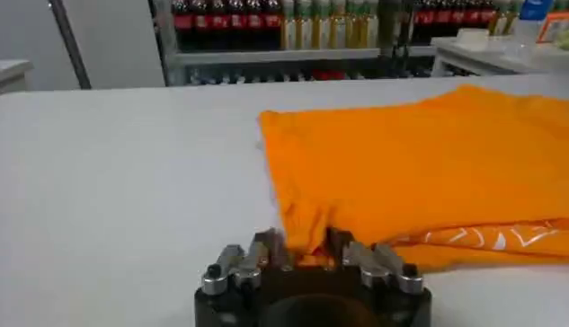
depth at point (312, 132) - 40.2 cm
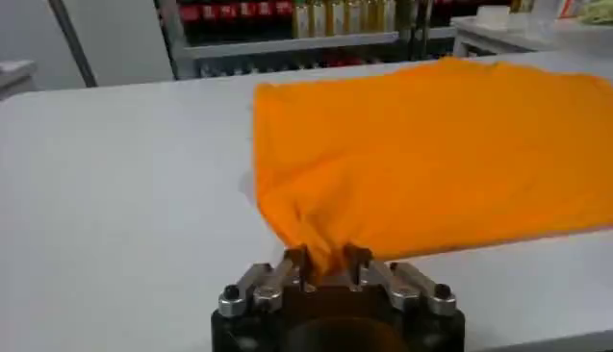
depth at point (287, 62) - 140.0 cm
